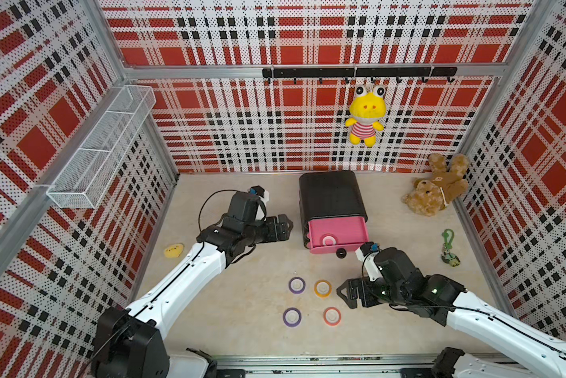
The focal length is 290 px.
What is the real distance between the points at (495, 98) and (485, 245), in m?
0.510
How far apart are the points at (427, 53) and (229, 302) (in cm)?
97.5
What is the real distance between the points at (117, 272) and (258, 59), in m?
0.787
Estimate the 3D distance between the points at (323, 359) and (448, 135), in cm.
92.4
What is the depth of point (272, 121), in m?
1.096
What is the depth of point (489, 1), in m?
0.788
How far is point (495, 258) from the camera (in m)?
1.009
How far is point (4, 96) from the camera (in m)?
0.561
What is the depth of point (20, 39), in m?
0.600
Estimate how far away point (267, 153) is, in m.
1.234
